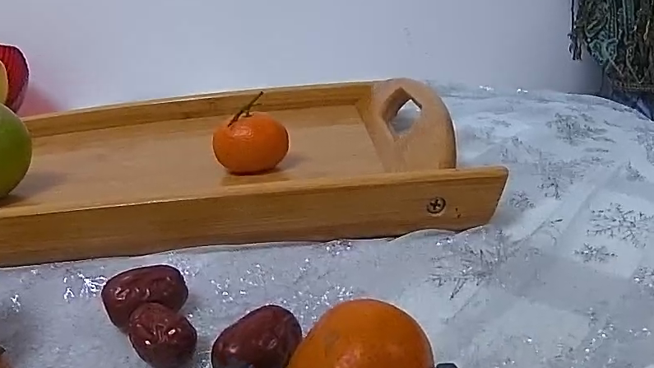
[request] Rotate the picture 90 degrees clockwise: which edge, top or bottom, is the wooden tray at pixel (150, 230) now closer to?
[reply] top
[request] Of the two upright gridlines in a rule-of-thirds overlay, which one, right or left, is closer to the wooden tray at pixel (150, 230)?
[reply] left
